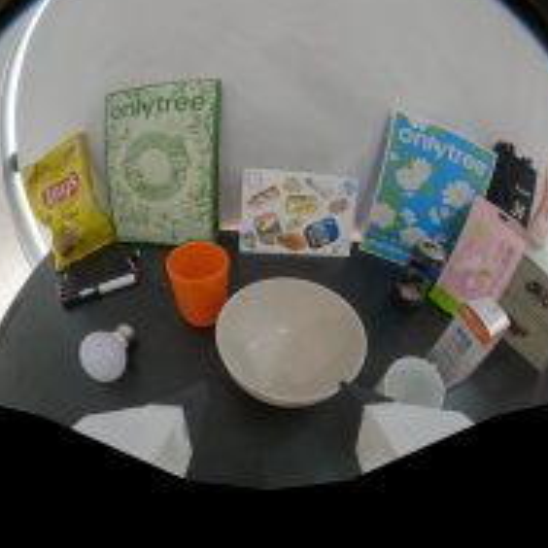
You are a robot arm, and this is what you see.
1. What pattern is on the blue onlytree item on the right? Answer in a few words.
White flowers with green leaves
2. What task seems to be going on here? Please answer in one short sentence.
A two-jawed gripper seems to be approaching a bowl on a table of assorted items, but the exact task isn't clear.
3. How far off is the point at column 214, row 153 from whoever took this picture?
Approximately 13.9 in
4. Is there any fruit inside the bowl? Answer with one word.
No
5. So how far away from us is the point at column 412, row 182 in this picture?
Approximately 14.5 in
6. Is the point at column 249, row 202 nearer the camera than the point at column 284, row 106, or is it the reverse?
The point at column 284, row 106
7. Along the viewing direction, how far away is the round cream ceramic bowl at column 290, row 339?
Approximately 12.3 in
